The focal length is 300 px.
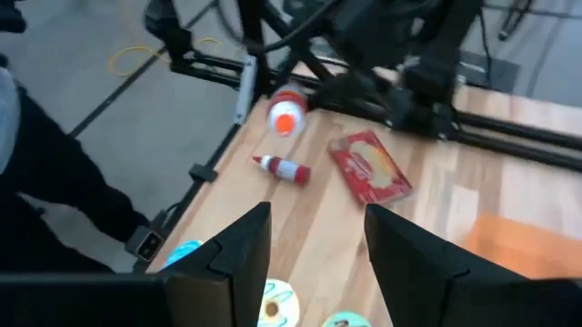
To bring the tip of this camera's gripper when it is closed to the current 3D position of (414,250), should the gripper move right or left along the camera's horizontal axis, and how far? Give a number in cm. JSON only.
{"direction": "right", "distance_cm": 1.8}

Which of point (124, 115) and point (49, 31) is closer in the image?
point (124, 115)

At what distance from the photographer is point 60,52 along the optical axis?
250.1 cm

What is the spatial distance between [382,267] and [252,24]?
1.957ft

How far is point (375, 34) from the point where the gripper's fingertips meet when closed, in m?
0.167

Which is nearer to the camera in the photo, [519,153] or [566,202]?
[566,202]

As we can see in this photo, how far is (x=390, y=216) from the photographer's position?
91mm

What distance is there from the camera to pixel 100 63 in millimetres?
2376

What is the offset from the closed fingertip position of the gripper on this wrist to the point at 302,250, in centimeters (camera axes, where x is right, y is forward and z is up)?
(0.7, 39.6, -12.7)

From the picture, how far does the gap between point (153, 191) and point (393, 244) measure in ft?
5.708

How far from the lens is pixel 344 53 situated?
0.261 m

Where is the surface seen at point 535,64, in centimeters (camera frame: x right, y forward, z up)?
(168.7, 202.6, 69.6)

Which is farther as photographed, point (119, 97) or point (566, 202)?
point (119, 97)

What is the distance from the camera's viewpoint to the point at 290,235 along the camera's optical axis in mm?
521

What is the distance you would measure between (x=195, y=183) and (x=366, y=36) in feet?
1.549

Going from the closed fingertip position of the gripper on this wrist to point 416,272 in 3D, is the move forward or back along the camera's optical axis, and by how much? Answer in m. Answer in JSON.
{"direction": "back", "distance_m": 0.040}

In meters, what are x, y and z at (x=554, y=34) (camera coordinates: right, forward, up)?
(1.969, 2.199, 0.985)

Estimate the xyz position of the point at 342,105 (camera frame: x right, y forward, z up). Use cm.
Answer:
(11.5, 67.0, 13.5)

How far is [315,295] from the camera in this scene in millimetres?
463

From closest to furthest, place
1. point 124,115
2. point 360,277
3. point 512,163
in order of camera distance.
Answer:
point 360,277
point 512,163
point 124,115

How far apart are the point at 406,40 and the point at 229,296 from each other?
224 mm

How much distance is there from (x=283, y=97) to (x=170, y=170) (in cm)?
160.1

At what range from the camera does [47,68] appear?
7.811 feet

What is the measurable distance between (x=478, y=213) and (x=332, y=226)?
0.858 feet

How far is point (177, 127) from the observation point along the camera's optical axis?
6.194 ft

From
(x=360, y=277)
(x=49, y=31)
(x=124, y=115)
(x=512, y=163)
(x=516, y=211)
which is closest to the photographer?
(x=360, y=277)

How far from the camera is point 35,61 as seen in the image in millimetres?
2446
